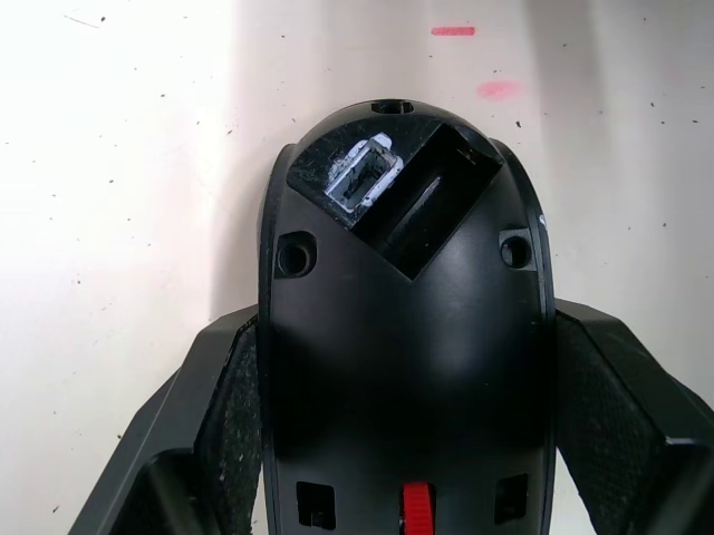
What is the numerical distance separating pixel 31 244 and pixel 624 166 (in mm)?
147

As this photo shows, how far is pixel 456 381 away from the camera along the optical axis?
0.08 m

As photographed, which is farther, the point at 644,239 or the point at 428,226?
the point at 644,239

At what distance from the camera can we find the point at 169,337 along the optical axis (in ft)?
0.33

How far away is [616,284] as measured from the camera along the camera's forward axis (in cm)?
10.6

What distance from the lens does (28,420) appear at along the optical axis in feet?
0.32

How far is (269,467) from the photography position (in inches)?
3.27

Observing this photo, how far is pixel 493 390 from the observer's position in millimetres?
80

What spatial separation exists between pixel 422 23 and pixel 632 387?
0.328ft

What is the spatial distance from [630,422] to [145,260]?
101 millimetres

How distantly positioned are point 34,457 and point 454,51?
0.458ft

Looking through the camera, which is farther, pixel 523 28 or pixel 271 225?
pixel 523 28

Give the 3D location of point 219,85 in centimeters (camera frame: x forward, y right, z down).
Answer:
(11.1, -3.6, -4.7)

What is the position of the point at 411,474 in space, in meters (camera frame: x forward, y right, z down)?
(0.079, 0.009, 0.036)

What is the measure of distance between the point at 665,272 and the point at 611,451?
0.06 metres

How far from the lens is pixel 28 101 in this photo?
0.11 meters

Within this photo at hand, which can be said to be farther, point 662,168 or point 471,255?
point 662,168

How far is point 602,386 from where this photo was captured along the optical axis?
67 millimetres

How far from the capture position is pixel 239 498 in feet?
0.23

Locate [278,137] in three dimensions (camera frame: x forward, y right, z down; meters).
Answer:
(0.108, -0.020, -0.033)
